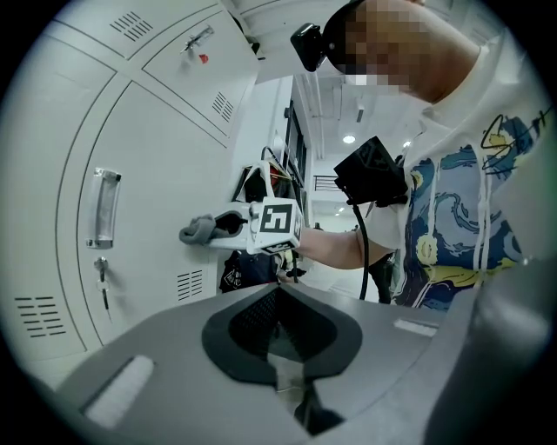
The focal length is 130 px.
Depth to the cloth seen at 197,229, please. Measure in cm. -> It's roughly 21.2 cm from the lens.
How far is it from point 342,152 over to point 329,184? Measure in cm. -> 165.2 cm or so.
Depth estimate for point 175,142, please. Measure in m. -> The camera is 0.187 m from point 175,142.
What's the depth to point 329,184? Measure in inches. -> Looks like 186.2 in.
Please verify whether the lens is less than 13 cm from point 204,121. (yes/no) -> No
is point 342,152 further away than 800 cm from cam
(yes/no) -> No
